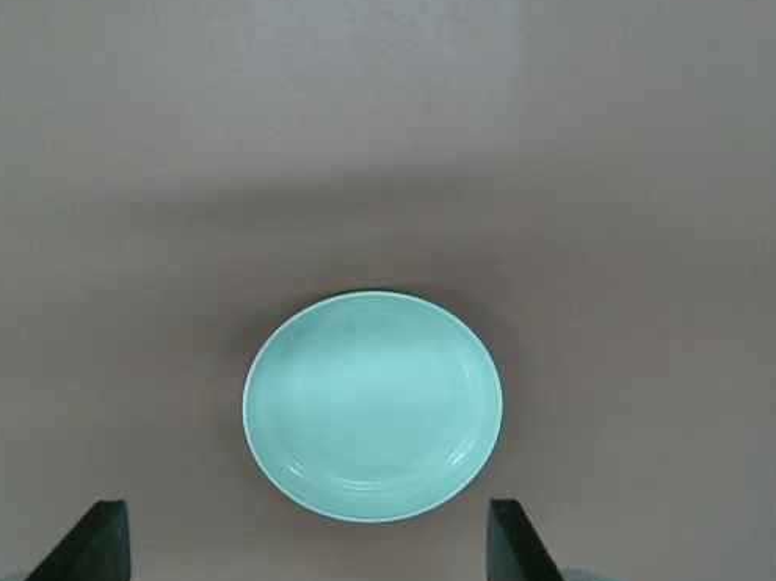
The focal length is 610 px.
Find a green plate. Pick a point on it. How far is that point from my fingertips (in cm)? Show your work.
Where the fingertips would meet: pixel (310, 513), depth ~ 16.4 cm
Green plate: pixel (372, 403), depth ~ 48.3 cm
Forward = object depth - fingertip depth = 48.3 - 16.4 = 31.9 cm
Right of the fingertips ~ 2.9 cm
Down from the fingertips ~ 3.3 cm
Distance = sqrt(forward**2 + right**2 + down**2) = sqrt(31.9**2 + 2.9**2 + 3.3**2) = 32.2 cm
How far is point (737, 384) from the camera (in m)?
0.49
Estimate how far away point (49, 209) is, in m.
0.44
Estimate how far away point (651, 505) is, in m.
0.52
